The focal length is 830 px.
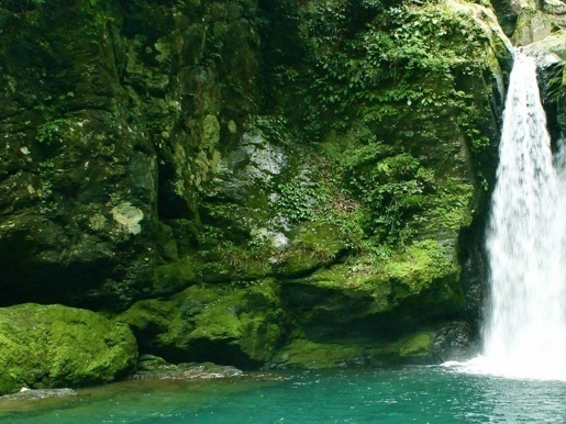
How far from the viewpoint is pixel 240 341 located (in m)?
17.7

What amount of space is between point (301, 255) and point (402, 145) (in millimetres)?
4002

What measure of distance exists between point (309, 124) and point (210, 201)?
11.8 feet

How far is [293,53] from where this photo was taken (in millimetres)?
21943

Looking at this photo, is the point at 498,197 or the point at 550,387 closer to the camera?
the point at 550,387

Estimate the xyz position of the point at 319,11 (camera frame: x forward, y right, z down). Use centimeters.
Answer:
(2215, 99, -519)

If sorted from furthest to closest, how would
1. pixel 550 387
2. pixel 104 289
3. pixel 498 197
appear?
pixel 498 197
pixel 104 289
pixel 550 387

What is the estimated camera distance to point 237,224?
63.0ft

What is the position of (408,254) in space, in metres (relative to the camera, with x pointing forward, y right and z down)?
(19.02, 2.92, 0.99)

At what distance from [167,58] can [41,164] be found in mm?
4398

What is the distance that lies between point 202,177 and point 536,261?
27.4 feet

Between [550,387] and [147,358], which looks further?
[147,358]

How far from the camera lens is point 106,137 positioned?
17339 millimetres

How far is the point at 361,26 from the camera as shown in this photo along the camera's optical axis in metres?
21.9

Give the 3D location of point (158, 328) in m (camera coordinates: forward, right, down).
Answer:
(17.78, -2.64, 2.52)

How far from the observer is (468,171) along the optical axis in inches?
783

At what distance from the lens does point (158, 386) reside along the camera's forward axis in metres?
16.0

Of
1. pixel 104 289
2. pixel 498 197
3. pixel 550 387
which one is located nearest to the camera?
pixel 550 387

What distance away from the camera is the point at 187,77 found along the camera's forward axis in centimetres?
1995

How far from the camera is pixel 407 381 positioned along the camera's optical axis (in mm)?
16034

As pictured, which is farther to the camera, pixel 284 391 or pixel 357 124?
pixel 357 124

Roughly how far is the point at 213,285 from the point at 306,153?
176 inches

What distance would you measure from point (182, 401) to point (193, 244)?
545cm
